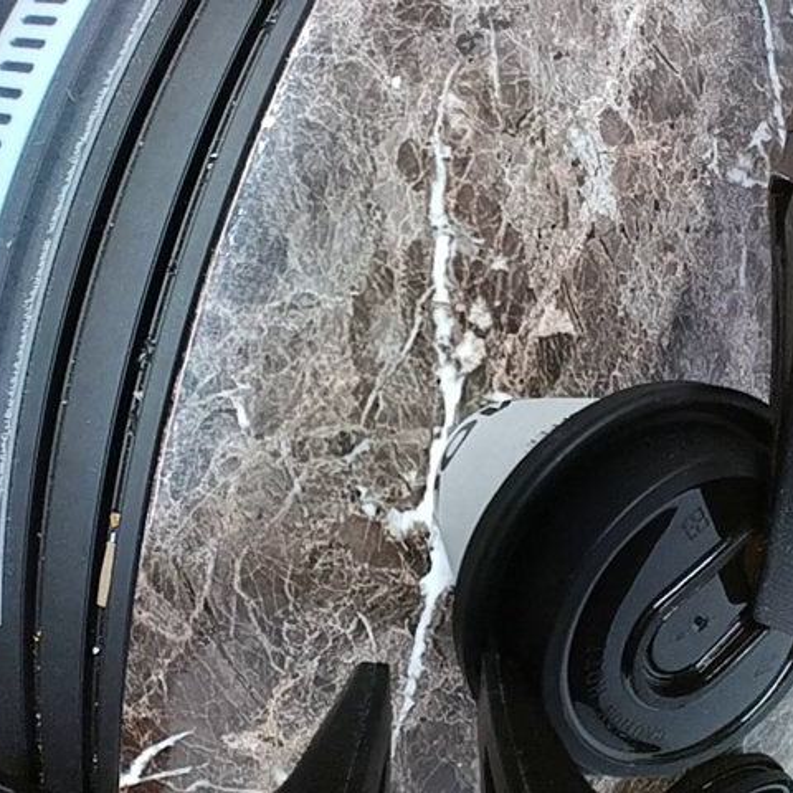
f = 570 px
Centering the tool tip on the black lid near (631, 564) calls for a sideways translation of 3.2 cm to the right.
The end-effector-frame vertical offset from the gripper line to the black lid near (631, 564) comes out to 2.5 cm up.
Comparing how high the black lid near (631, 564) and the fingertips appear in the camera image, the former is higher.
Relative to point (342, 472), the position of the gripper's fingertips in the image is lower.
